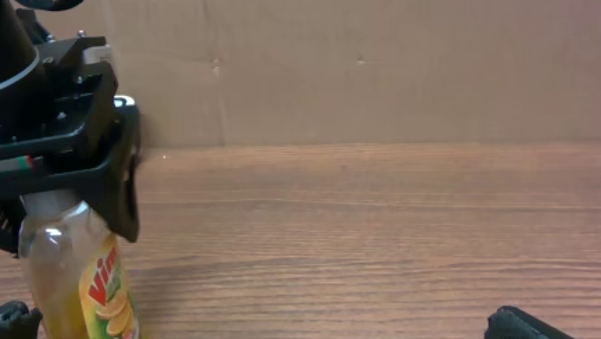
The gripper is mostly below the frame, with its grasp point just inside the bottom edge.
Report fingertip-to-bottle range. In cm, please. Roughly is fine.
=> It's 19 centimeters.
